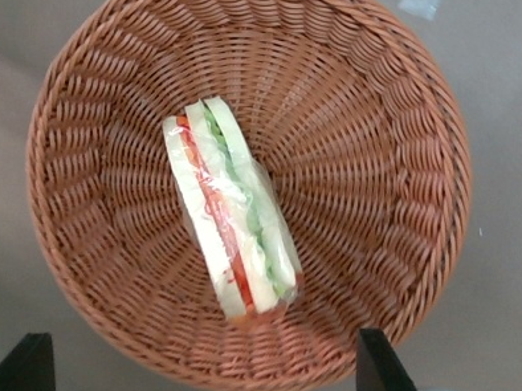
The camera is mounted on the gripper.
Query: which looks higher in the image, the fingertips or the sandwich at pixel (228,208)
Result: The sandwich at pixel (228,208).
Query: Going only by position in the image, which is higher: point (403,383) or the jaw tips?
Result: The jaw tips.
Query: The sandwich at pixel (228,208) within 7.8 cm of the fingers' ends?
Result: Nope.
